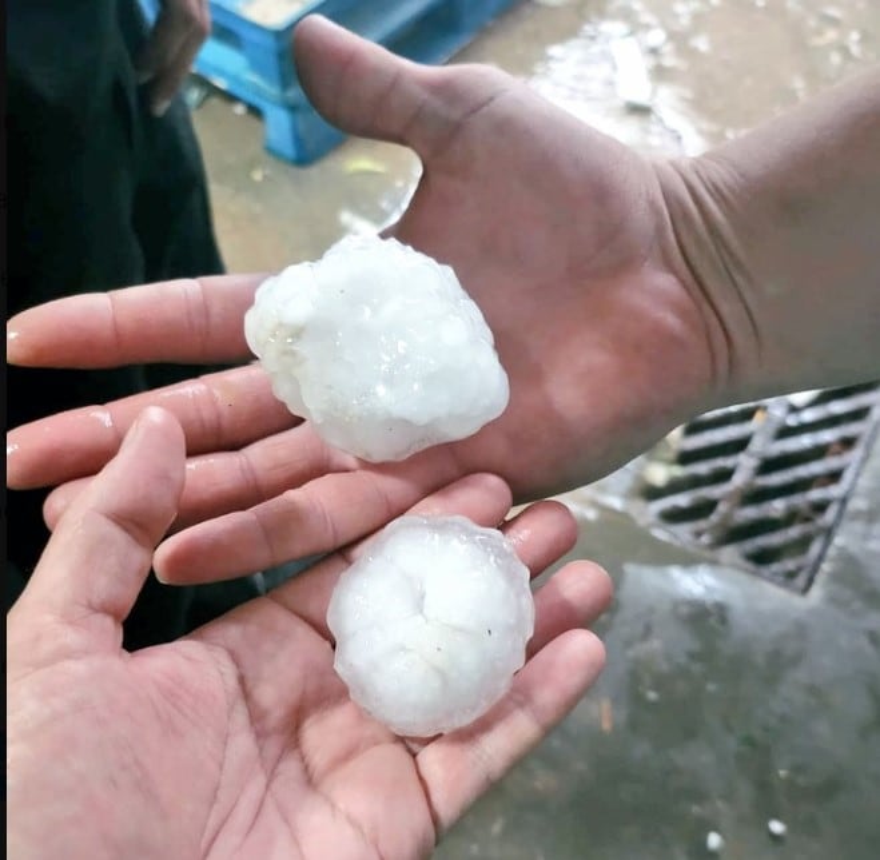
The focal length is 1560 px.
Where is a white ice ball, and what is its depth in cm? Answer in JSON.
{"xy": [378, 349], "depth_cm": 38.7}
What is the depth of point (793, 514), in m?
0.550
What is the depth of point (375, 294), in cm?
38.9
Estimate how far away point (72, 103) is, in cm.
36.3
